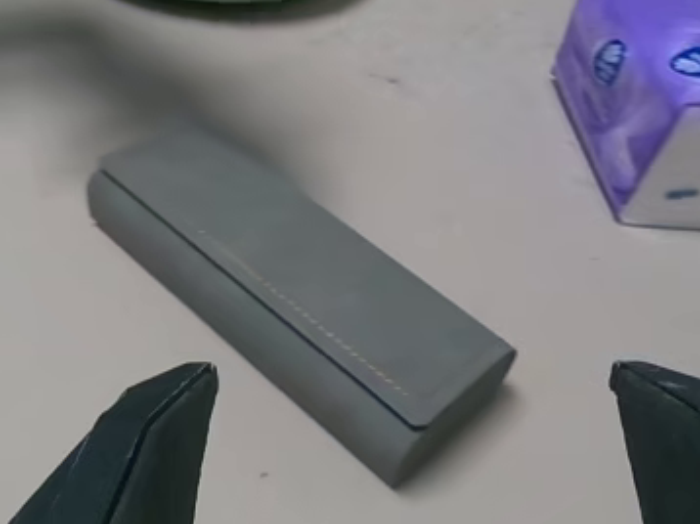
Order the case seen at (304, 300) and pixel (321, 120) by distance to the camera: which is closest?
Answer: the case seen at (304, 300)
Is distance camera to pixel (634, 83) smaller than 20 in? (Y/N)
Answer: Y
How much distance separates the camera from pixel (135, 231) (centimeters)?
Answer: 26.7 cm
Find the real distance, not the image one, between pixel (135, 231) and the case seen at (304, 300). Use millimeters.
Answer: 70 mm
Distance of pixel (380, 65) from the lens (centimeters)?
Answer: 40.3 cm
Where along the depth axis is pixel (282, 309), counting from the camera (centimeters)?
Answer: 23.8 cm
